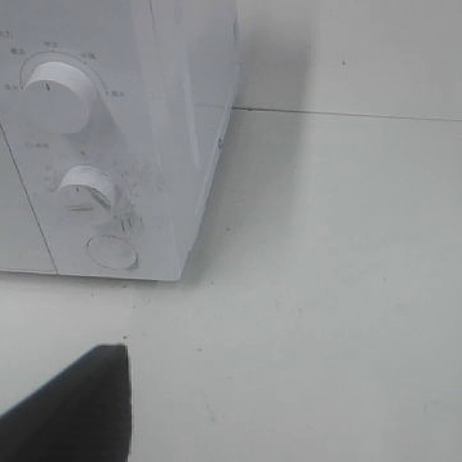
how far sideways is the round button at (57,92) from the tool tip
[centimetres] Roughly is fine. left 13 centimetres
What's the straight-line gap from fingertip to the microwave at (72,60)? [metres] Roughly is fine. around 0.29 metres
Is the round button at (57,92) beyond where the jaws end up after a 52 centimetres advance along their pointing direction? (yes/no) no
